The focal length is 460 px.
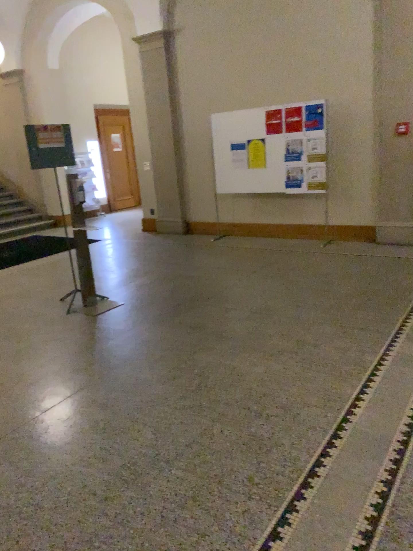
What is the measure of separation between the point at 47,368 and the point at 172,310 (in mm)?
1364

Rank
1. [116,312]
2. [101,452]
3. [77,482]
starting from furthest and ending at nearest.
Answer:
[116,312] → [101,452] → [77,482]

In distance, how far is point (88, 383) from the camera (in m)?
3.15

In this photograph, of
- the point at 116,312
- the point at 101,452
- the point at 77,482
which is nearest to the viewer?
the point at 77,482

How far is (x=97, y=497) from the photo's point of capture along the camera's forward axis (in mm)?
2092

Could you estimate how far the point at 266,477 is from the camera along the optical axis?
212cm

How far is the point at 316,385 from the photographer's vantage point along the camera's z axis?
9.47ft

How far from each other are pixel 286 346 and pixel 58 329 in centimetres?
207

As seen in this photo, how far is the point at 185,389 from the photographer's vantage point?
2973mm

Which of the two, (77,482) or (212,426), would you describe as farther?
(212,426)

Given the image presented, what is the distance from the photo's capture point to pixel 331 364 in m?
3.13

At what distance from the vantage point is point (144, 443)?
2.45 m

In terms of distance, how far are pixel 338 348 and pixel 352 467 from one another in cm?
127

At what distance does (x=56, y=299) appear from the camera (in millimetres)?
4992

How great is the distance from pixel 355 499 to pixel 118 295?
11.4 ft

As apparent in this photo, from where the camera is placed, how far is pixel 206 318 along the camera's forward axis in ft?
13.6

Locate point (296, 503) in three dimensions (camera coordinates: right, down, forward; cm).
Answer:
(39, 100, 197)

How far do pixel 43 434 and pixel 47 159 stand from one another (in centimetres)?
279

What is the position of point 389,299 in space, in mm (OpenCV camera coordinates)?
(1661, 269, 4145)

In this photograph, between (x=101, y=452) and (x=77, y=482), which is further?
(x=101, y=452)

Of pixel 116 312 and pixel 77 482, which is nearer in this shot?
pixel 77 482

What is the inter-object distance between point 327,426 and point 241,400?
0.55m

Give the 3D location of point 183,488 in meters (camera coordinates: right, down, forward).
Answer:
(-0.10, 1.00, 2.10)
